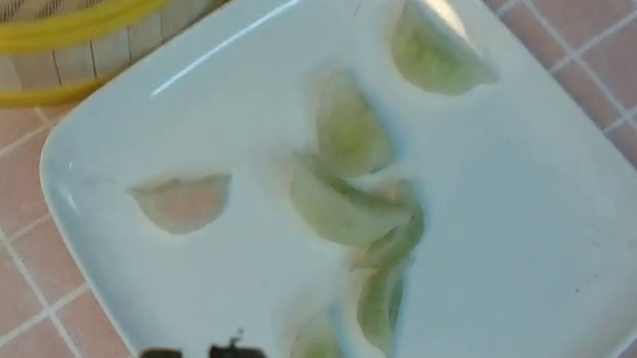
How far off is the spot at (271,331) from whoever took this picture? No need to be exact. 47 centimetres
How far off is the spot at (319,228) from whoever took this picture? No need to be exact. 49 centimetres
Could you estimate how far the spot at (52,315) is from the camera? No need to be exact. 47 centimetres
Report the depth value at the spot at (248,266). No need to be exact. 48 centimetres
